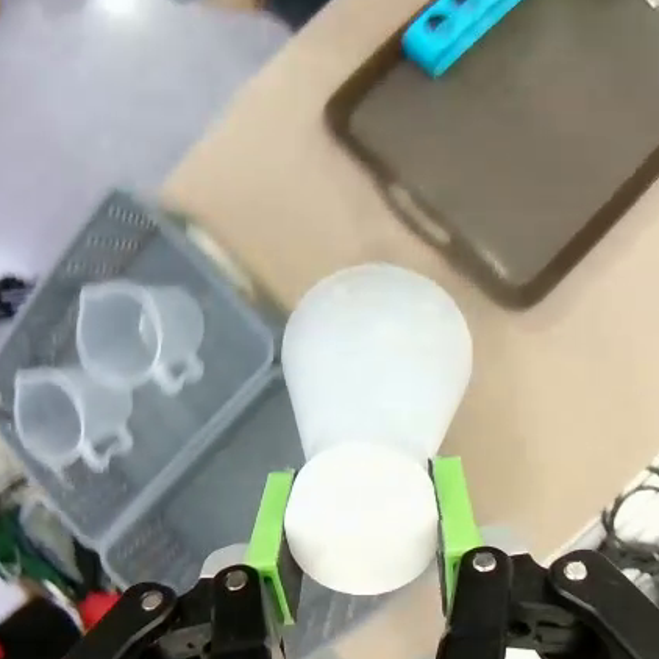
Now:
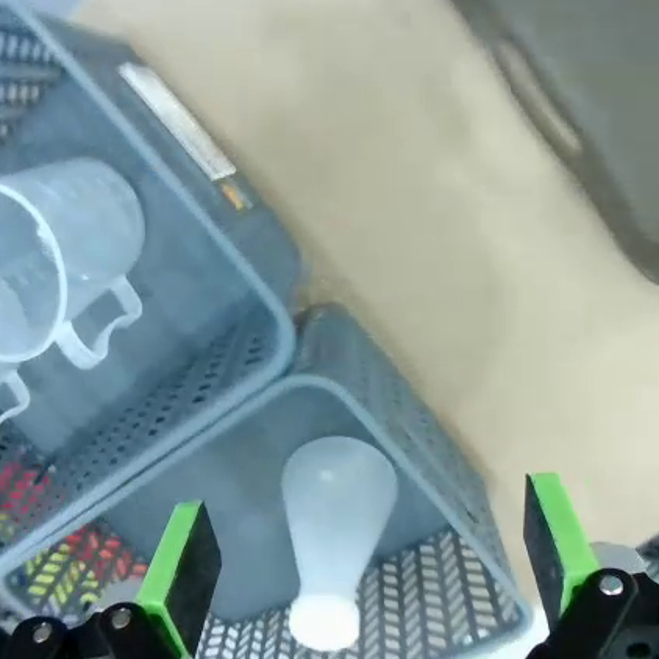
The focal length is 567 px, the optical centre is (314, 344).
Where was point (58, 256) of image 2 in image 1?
[157, 325]
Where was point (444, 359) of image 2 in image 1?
hidden
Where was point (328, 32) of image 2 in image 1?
[297, 198]
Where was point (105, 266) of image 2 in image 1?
[181, 336]
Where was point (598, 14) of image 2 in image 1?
[449, 153]
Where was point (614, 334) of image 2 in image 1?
[507, 354]
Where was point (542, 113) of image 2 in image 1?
[424, 222]
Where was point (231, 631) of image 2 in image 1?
hidden
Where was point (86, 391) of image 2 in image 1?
[170, 435]
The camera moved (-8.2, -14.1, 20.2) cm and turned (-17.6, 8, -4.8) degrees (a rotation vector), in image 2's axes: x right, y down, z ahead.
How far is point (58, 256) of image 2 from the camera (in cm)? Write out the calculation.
Same point in image 1: (157, 325)
Lens distortion: too large to triangulate
Depth by eye ≈ 24.0 cm
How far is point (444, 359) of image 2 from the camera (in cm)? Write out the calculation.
Same point in image 1: hidden, so can't triangulate
Depth by eye ≈ 37.3 cm
